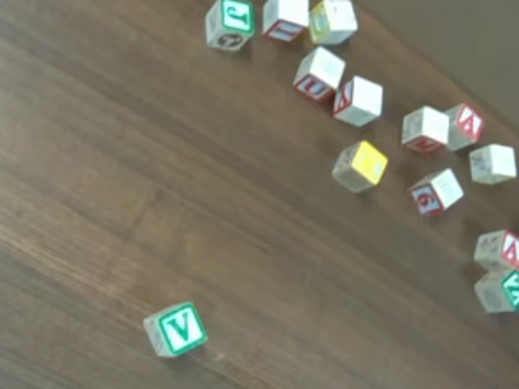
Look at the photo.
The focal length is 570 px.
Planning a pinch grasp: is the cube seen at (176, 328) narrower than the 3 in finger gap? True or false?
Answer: True
